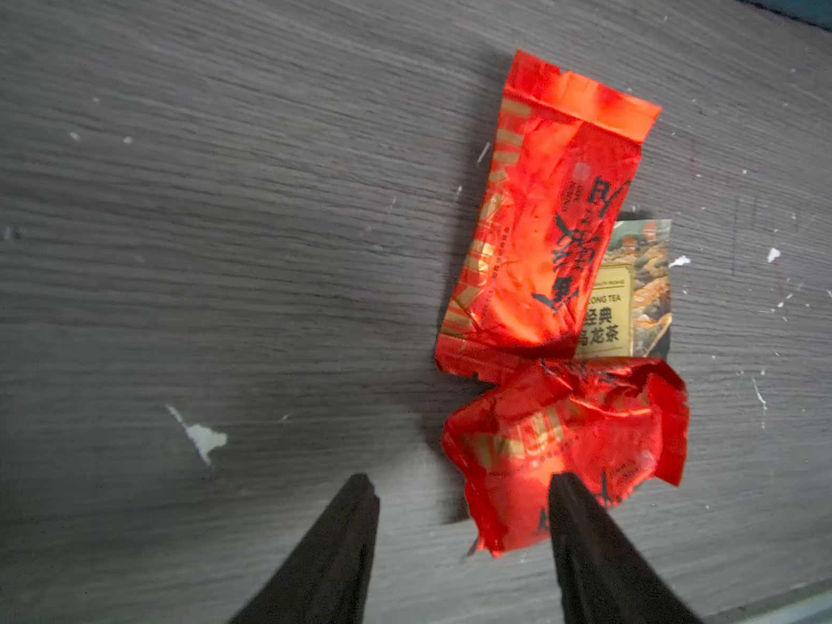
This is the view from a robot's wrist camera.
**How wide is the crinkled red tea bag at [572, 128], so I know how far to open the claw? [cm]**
5 centimetres

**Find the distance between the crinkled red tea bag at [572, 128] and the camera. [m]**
0.12 metres

